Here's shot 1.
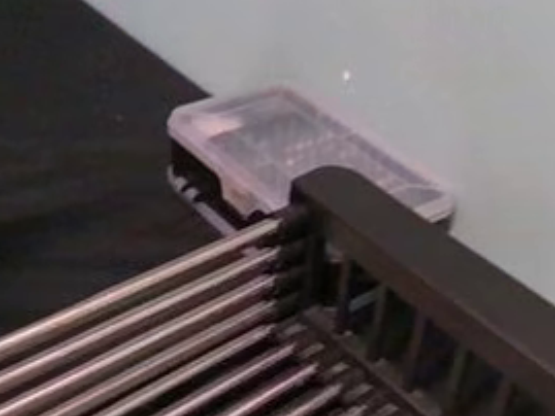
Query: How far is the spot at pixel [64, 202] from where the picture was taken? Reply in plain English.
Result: Maybe 50.1 centimeters.
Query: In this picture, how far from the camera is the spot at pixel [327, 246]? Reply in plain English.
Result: Somewhere near 38.2 centimeters.
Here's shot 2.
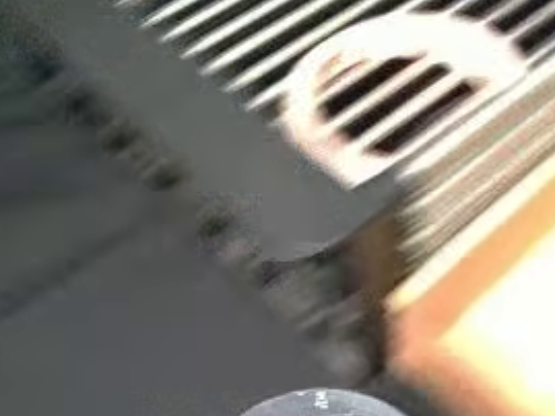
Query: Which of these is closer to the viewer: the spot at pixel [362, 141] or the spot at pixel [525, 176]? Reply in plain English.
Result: The spot at pixel [525, 176] is closer to the camera.
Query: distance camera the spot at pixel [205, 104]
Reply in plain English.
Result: It's 24.0 centimeters away.
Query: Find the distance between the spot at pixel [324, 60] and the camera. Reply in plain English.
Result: 34.3 centimeters, roughly.
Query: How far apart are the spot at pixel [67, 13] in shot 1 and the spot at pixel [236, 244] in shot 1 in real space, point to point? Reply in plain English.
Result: 45.1 centimeters
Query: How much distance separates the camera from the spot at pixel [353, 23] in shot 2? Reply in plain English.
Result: The camera is 38.0 centimeters from the spot at pixel [353, 23] in shot 2.
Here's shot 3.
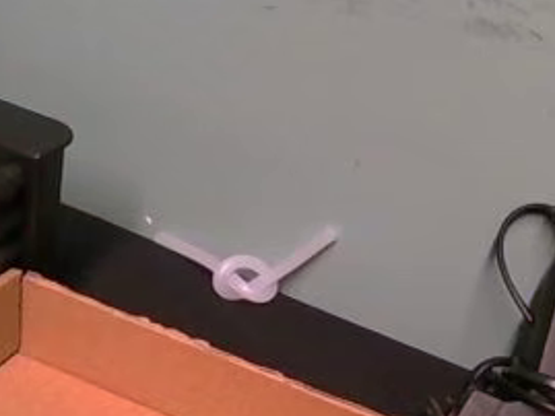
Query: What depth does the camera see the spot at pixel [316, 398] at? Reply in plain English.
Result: Roughly 29.8 centimeters.
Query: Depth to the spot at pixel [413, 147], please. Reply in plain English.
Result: Its depth is about 35.3 centimeters.
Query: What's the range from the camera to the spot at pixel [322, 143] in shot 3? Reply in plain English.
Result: The camera is 37.4 centimeters from the spot at pixel [322, 143] in shot 3.
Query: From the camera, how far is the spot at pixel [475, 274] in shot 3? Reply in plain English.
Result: Somewhere near 36.3 centimeters.
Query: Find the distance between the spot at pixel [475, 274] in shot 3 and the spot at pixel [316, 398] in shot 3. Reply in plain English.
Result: I'd say 10.7 centimeters.
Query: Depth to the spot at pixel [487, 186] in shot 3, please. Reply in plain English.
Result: Depth: 34.4 centimeters.
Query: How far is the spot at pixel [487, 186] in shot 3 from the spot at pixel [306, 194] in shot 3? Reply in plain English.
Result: ~8.8 centimeters
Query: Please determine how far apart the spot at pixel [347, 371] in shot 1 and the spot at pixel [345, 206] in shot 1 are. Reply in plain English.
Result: Approximately 7.8 centimeters.
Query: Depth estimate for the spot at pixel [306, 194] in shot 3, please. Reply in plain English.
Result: It's about 38.8 centimeters away.
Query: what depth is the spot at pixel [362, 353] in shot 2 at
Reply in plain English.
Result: Its depth is about 25.1 centimeters.
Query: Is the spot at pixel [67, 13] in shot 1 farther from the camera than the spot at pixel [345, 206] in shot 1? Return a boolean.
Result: true
